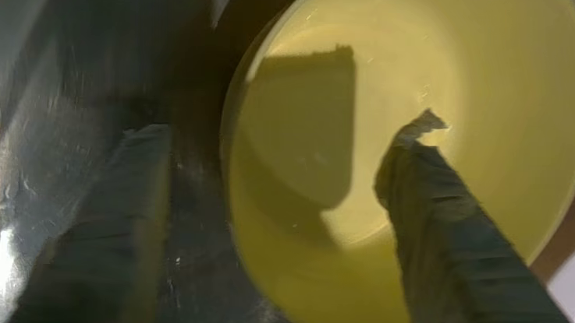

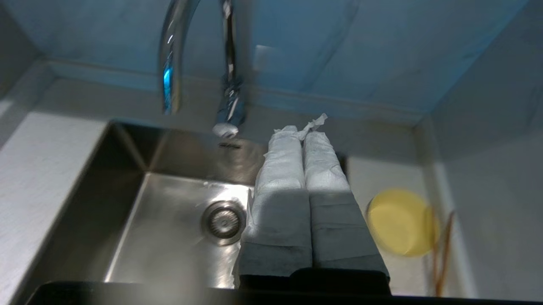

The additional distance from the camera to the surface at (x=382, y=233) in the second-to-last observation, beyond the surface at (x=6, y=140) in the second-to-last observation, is 6cm.
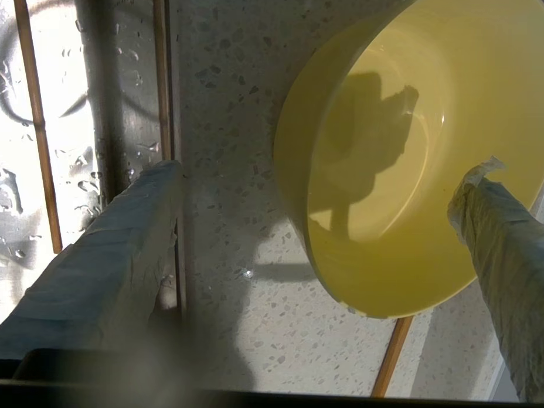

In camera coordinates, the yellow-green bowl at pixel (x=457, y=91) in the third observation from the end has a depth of 21cm.
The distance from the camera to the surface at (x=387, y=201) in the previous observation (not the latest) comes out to 52cm.
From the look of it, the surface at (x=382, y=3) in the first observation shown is 19cm from the camera.
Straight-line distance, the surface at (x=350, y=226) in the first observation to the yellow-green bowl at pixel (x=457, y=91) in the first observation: 7cm.
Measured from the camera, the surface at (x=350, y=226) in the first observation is 21cm away.
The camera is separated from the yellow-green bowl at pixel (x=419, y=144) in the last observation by 18cm.
